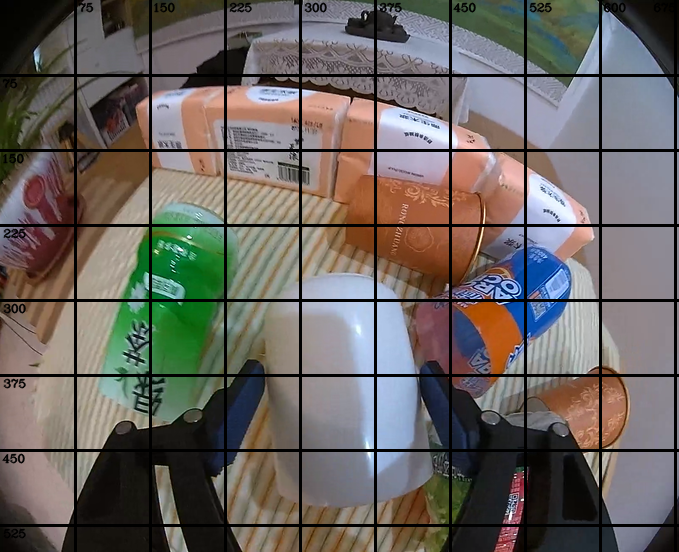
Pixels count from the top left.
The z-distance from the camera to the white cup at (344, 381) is 9.3 cm.
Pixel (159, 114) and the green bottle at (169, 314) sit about 20.8 cm from each other.
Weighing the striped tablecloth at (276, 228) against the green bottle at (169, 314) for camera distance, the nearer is the green bottle.
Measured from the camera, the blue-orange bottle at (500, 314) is 12.2 cm away.
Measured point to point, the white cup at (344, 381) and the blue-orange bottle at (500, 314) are 9.2 cm apart.
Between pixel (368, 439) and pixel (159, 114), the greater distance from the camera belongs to pixel (159, 114).
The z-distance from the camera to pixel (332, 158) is 18.0 cm.
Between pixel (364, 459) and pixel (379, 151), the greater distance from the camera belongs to pixel (379, 151).
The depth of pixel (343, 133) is 16.0 cm.
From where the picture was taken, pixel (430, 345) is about 15.8 cm away.
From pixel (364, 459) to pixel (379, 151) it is 18.4 cm.
